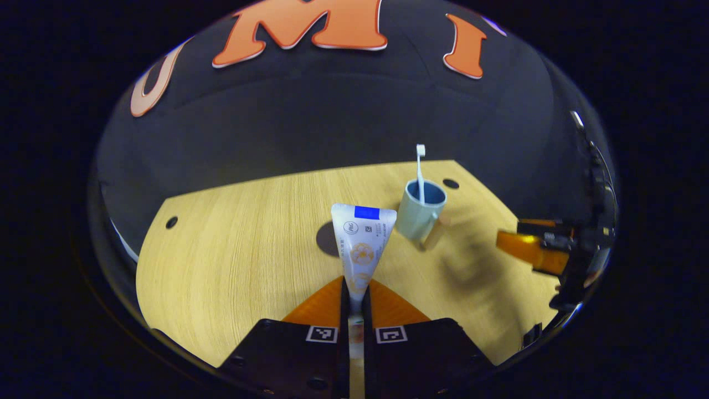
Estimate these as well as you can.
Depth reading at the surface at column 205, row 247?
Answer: 11.8 inches
